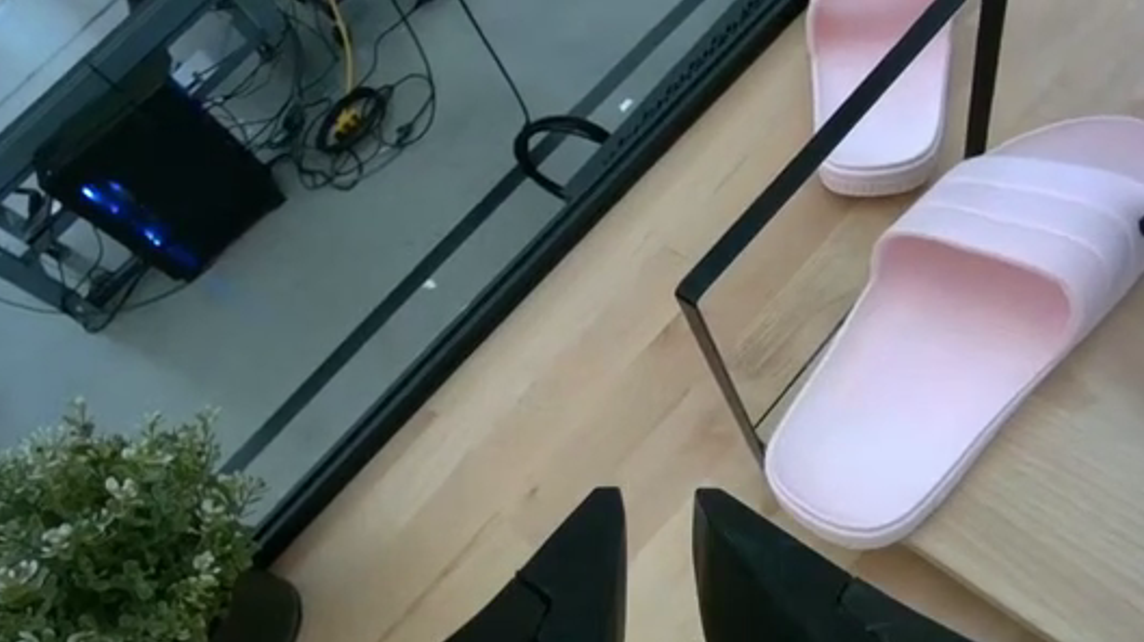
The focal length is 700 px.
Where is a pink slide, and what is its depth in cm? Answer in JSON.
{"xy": [1015, 253], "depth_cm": 29.3}
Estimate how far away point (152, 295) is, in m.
2.39
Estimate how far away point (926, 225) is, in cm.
31.5
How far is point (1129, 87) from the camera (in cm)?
43.2
